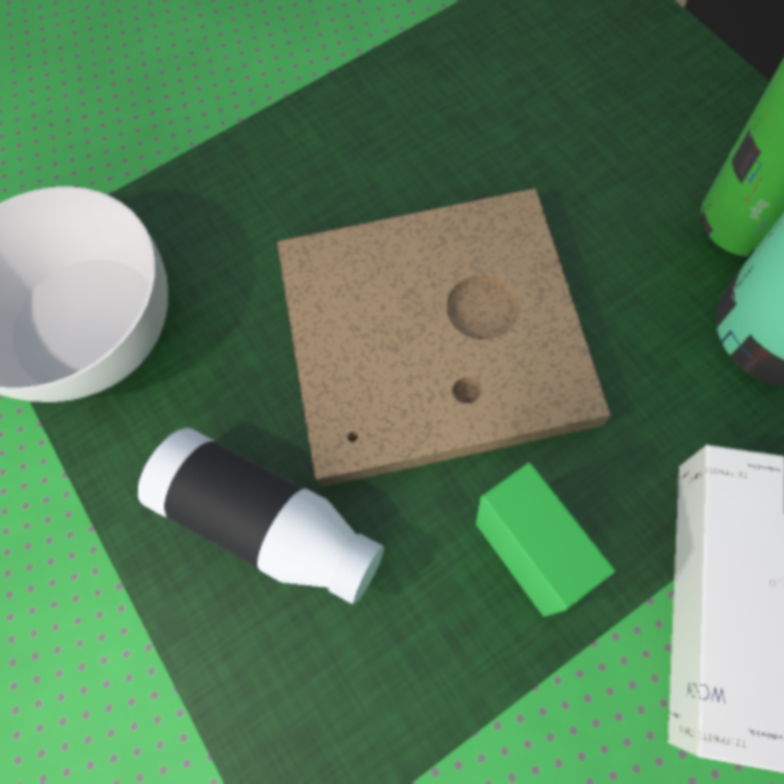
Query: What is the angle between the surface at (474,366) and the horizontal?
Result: 0°
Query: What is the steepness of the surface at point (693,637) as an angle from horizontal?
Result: 90°
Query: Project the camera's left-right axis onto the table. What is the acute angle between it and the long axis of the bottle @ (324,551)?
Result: 28°
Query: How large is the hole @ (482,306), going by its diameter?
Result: 0.04 m
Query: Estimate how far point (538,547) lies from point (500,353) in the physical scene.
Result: 0.12 m
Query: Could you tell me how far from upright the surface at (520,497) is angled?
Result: 90°
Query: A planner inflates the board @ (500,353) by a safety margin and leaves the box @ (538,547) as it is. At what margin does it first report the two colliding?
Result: 0.03 m
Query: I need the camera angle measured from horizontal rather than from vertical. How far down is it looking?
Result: 69°
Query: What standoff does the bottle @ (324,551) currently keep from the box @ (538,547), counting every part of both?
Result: 0.05 m
